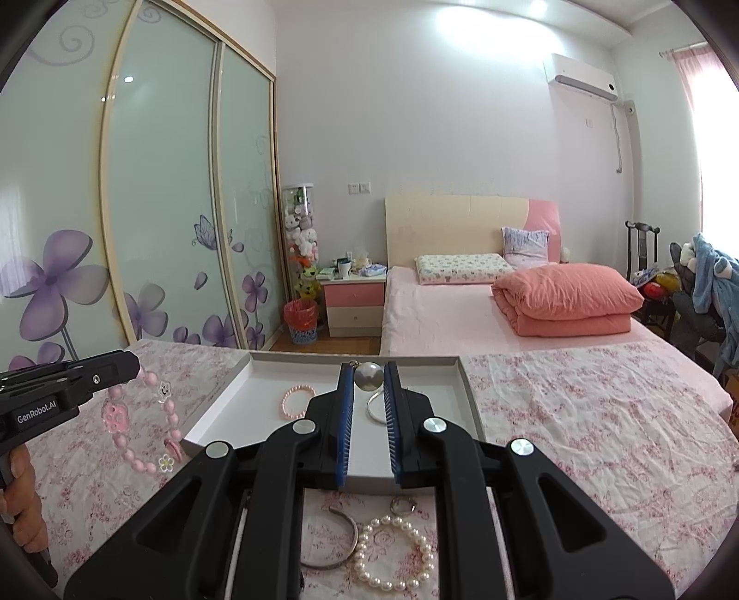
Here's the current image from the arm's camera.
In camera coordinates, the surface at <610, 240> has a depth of 201.6 centimeters.
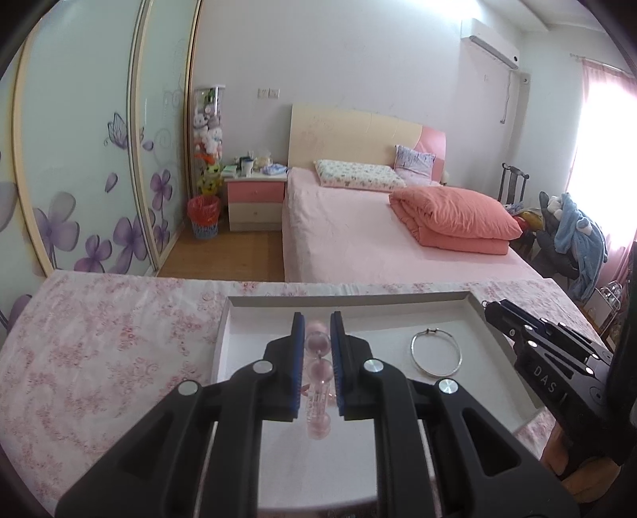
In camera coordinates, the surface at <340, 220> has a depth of 125.0 centimeters.
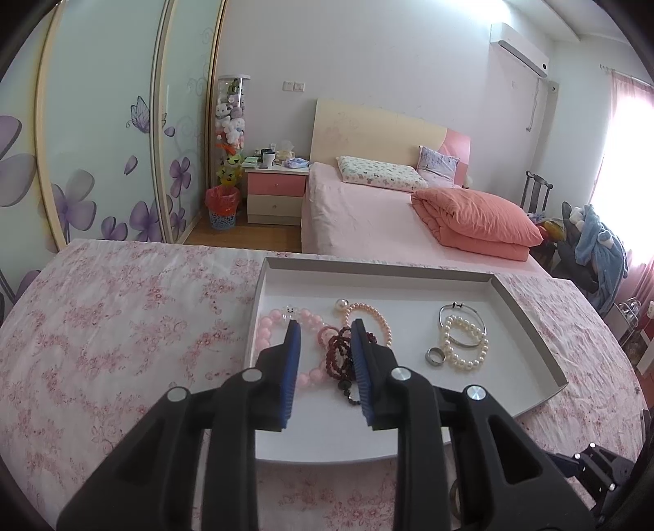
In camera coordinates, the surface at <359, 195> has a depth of 150.2 centimeters.
